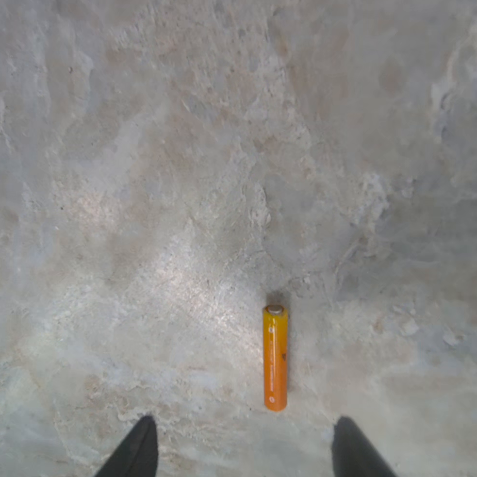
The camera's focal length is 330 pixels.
Operator: What's the approach distance from the fingertips to the orange battery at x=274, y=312, in inches?
Robot: 1.7 inches.
Operator: From the jaws, how far left or right is the orange battery, in inches?
Robot: 0.5 inches right.
